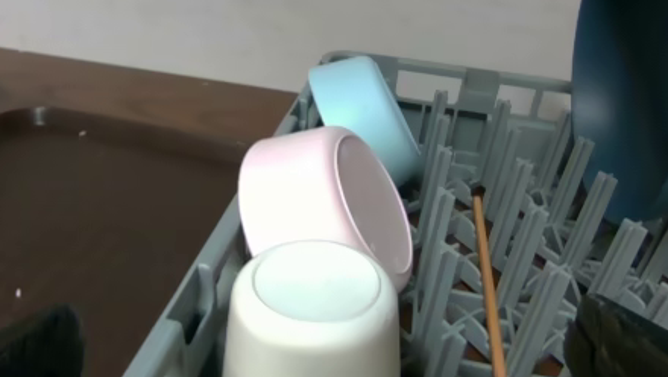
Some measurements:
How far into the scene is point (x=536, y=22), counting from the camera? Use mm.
It's roughly 532 millimeters from the lens.

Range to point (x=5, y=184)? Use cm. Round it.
Maybe 40 centimeters.

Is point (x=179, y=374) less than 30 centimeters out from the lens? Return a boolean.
True

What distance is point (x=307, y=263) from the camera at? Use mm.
Its depth is about 178 millimeters.

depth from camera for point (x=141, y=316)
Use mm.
304 millimeters.

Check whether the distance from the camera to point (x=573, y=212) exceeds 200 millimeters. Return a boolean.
True

